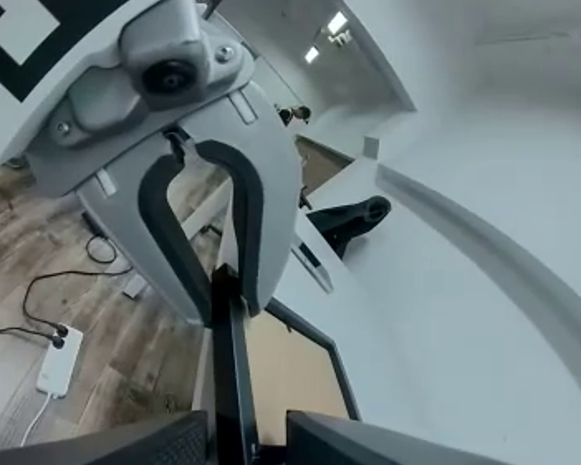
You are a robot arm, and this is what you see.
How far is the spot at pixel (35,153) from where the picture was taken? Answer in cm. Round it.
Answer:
That's 7 cm.
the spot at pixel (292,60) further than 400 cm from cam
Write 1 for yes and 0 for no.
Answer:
1
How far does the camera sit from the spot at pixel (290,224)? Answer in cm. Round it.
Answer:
13 cm.
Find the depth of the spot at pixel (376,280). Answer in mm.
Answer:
Close to 1607 mm.
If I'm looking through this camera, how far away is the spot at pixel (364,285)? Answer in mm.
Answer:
Roughly 1637 mm.
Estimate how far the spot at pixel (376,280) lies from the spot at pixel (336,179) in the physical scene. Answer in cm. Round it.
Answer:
About 160 cm, straight-line.
